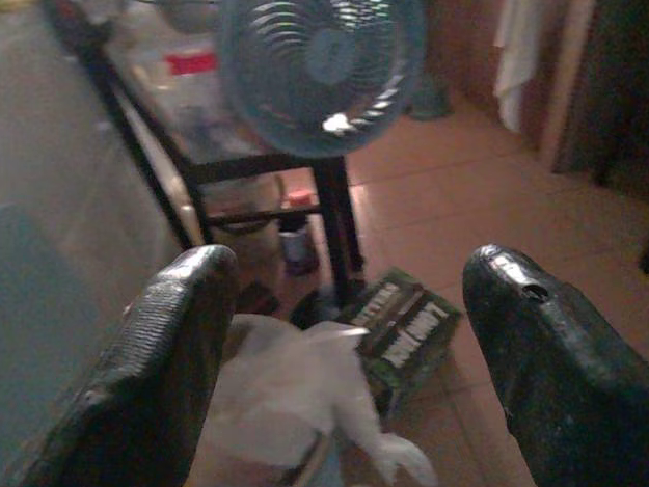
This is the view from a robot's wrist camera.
- need distance pixel <528, 17> to pixel <464, 271>
In mm, please. Roughly is fine. Just the number.
= 1348
- how far apart the white cloth near <292, 402> and pixel <388, 25>
In mm, please. Roughly is fine. Just the number.
= 428
- Please tell me the depth of the white cloth near <292, 402> as seen from the camera. In mm, please. Roughly is fine. Just the number.
= 434
